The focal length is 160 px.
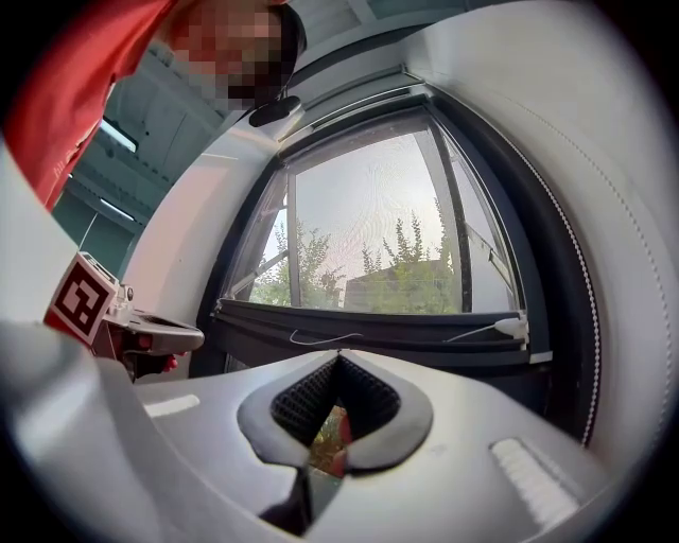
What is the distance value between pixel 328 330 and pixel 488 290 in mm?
372

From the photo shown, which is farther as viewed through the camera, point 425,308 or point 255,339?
point 425,308

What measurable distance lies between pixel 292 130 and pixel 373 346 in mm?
997

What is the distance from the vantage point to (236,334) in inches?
13.00

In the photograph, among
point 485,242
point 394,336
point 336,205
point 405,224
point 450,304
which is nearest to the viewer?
point 394,336

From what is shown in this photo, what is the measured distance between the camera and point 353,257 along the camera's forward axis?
59.9 centimetres

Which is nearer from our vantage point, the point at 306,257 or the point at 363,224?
the point at 363,224

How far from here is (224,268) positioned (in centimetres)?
45.2

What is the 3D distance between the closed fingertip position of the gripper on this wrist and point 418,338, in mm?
117

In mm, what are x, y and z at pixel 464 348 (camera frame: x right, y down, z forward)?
(136, 82, 139)

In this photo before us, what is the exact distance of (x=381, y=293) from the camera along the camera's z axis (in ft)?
1.79

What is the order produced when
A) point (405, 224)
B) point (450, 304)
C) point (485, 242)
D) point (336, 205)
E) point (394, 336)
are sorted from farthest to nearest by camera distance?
point (336, 205), point (405, 224), point (450, 304), point (485, 242), point (394, 336)

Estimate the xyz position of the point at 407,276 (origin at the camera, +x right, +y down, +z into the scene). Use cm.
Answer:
(22.8, 1.3, 50.5)

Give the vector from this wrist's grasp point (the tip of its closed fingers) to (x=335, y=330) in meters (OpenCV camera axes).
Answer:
(0.003, 0.027, 0.109)

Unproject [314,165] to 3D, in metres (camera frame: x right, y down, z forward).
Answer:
(-0.114, -0.509, 0.686)

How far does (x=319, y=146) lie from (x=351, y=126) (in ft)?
0.53

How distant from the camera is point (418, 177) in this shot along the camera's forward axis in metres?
0.48

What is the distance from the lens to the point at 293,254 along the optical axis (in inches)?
28.30

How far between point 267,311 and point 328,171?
66.0cm

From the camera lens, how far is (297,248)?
73.1 centimetres

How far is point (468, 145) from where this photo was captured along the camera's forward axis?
0.22 m

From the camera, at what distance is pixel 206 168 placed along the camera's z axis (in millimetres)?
388

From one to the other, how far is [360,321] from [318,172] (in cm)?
74.0

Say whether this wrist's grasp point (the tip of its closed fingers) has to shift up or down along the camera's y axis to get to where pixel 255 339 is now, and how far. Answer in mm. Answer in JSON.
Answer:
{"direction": "down", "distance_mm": 84}

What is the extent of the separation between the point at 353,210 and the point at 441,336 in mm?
547

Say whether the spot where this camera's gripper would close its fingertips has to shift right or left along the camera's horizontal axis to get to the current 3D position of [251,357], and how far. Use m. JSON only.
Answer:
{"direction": "left", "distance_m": 0.170}
